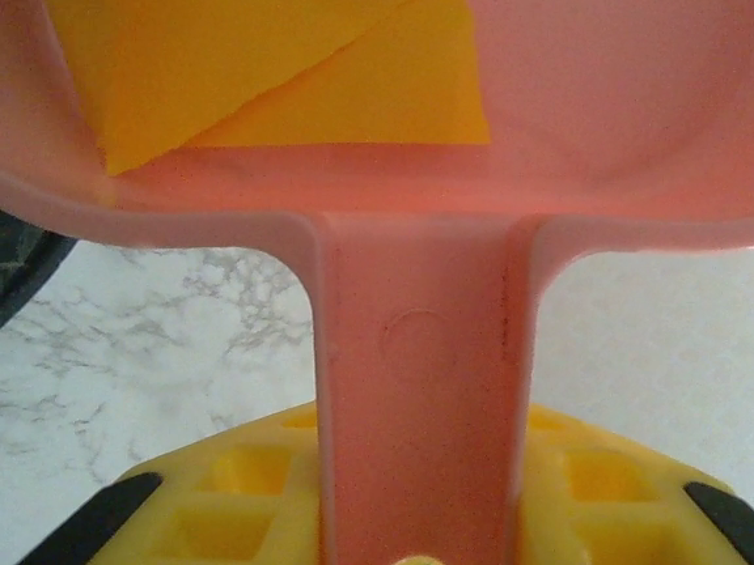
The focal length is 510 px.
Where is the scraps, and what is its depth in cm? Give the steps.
Position in the image: (261, 59)
Opposite edges: (68, 64), (474, 30)
Span in the image = sqrt((474 - 68)^2 + (64 - 30)^2) = 407 px
True span ≈ 7.1 cm
Depth = focal length * true span / span in the image = 510 * 7.1 / 407 = 8.9 cm
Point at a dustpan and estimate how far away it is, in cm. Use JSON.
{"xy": [628, 110], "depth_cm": 9.8}
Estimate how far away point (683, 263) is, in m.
0.780
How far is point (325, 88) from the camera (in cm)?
9.2
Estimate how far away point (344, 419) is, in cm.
6.7
